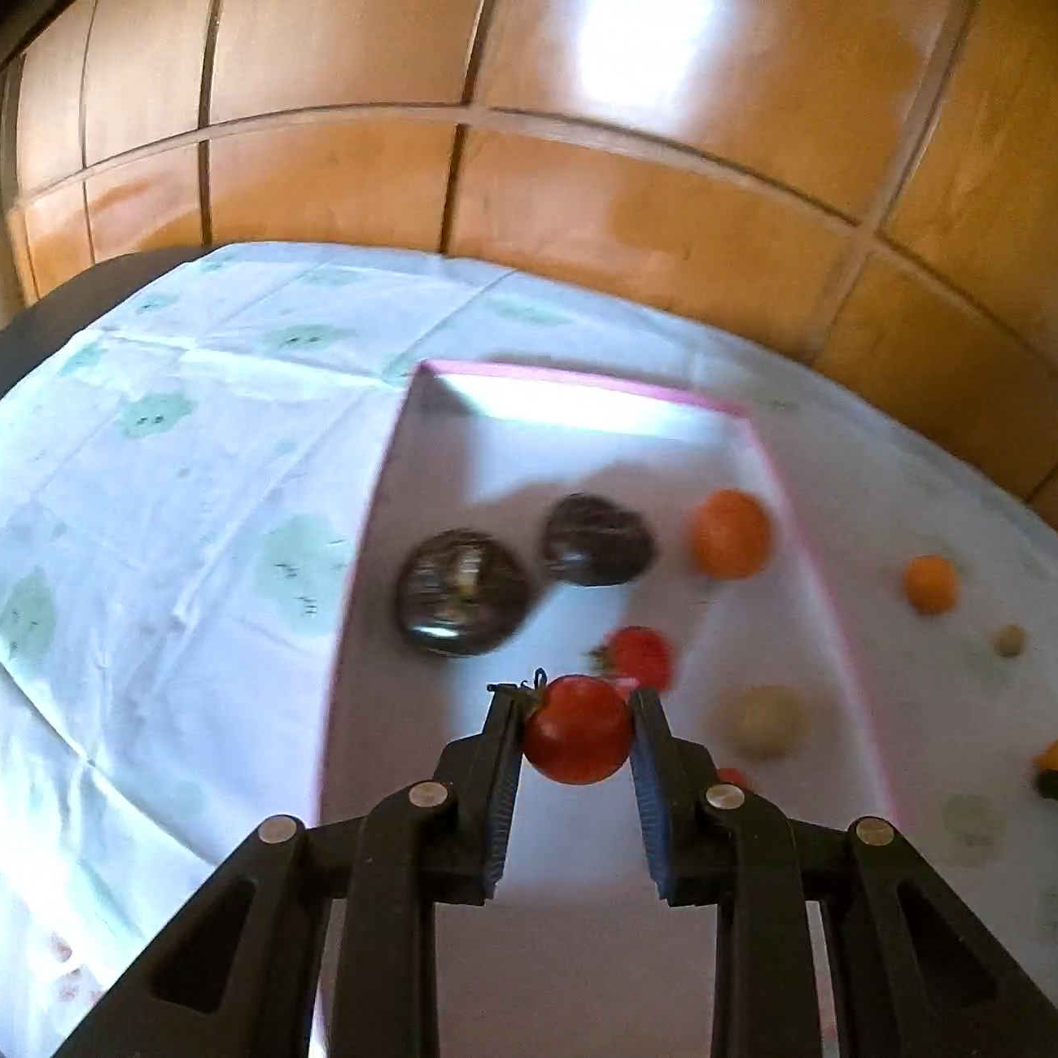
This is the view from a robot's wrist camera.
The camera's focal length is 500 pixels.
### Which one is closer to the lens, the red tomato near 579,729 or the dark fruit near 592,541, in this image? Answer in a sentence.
That's the red tomato.

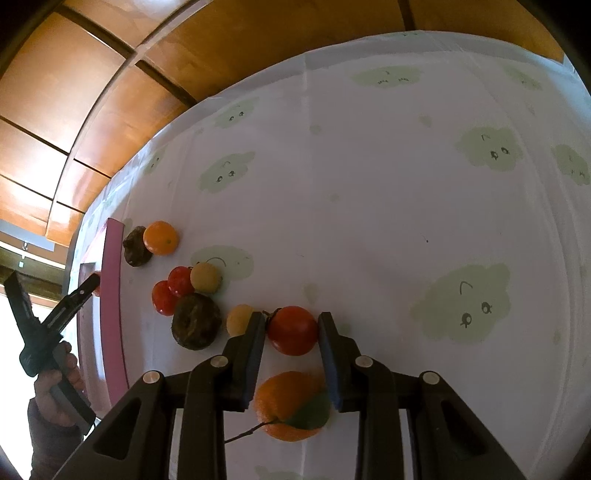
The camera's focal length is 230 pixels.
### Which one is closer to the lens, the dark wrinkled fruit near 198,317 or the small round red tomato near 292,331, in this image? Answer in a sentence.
That's the small round red tomato.

